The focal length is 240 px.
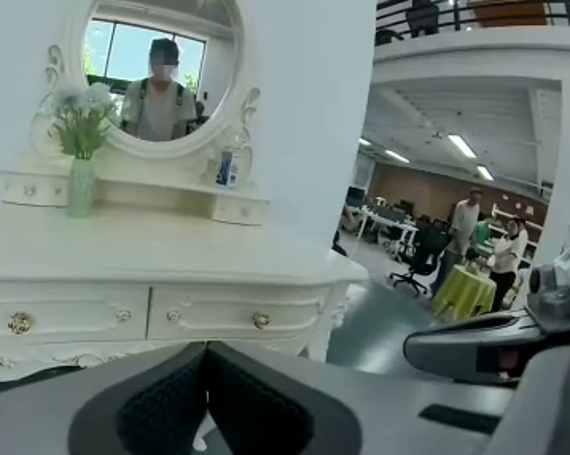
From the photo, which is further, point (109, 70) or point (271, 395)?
point (109, 70)

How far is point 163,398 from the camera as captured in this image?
0.210 feet

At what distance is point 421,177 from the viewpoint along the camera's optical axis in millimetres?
6286

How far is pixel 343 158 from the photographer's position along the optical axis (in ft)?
3.526

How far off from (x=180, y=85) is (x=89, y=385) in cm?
75.9

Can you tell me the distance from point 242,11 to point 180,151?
0.490m

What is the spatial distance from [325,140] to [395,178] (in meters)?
6.369

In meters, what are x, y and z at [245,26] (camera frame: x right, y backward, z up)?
(-0.073, -0.619, 0.621)

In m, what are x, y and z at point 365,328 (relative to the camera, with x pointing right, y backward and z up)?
(0.728, -2.088, -0.856)

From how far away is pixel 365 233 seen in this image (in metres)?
6.327

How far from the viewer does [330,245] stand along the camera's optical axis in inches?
47.55

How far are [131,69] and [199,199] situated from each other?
1.408 feet

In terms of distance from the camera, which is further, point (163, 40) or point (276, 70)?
point (276, 70)

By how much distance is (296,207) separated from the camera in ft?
3.179

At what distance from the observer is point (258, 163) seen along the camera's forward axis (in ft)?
2.599

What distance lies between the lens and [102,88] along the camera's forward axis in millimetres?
337

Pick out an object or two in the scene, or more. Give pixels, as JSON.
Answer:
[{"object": "oval mirror", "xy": [163, 54]}]

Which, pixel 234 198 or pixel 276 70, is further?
pixel 276 70
